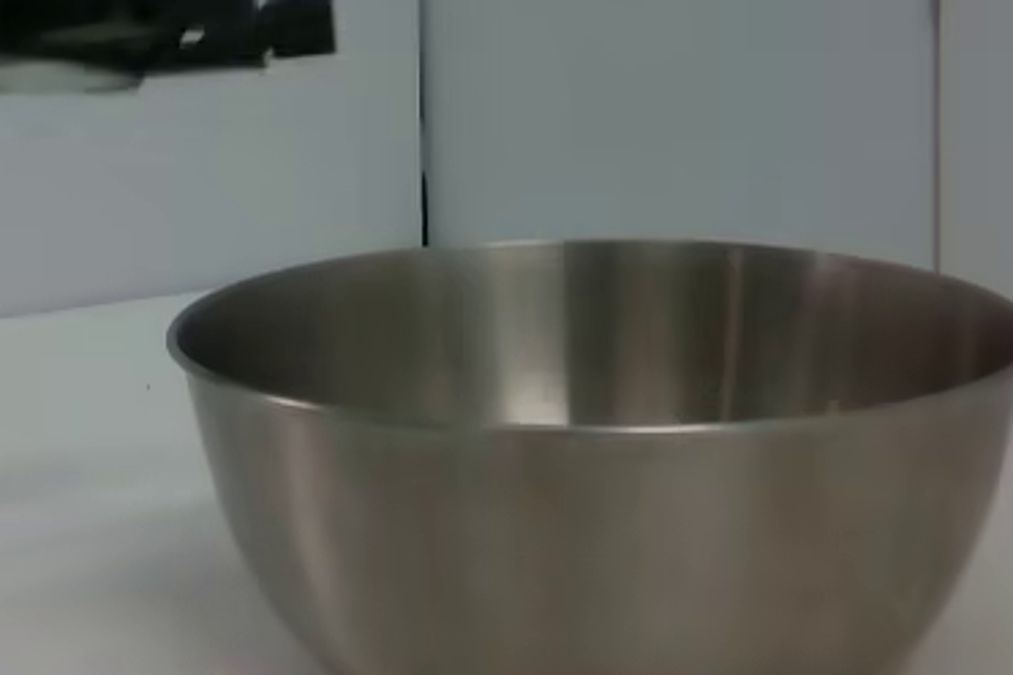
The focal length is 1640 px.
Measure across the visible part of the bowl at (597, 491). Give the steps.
Real size ≈ 17.3 cm
Opposite edges: (219, 494), (992, 494)
Size in the image = 992 − 219 = 773 px
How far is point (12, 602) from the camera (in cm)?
47.9
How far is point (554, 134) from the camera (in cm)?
91.6
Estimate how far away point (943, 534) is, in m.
0.356
